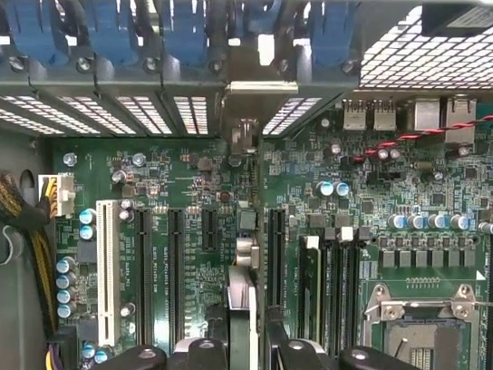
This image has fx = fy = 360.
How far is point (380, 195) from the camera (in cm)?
22.3
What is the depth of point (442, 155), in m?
0.224
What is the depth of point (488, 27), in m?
0.088
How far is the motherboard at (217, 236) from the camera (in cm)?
22.8
